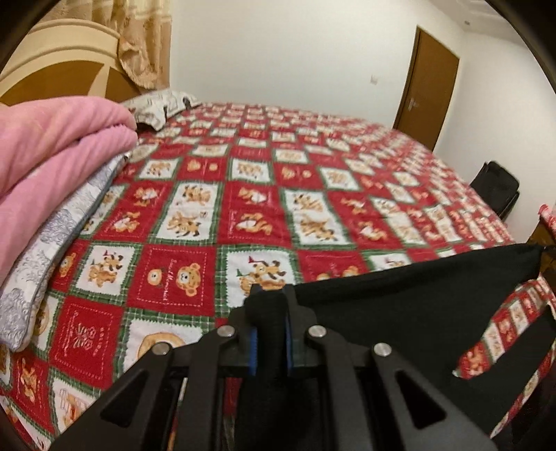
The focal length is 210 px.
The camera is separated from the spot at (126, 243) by 23.4 centimetres.
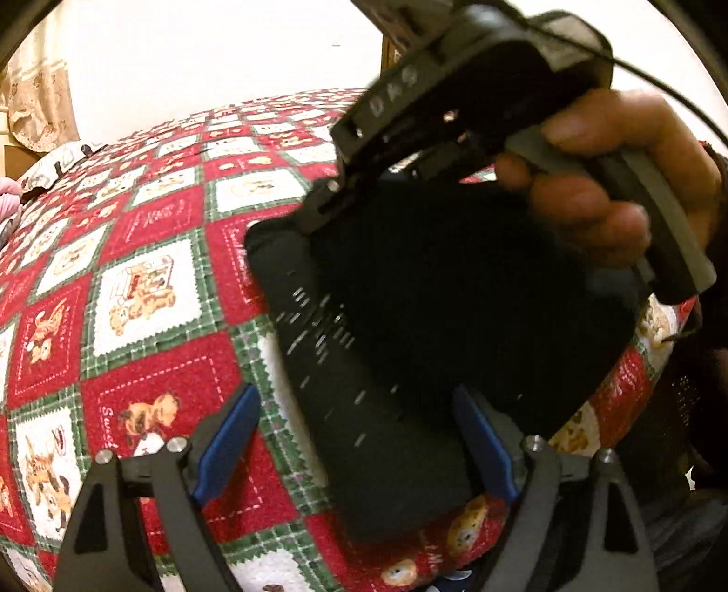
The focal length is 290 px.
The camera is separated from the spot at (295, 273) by 13.4 centimetres.
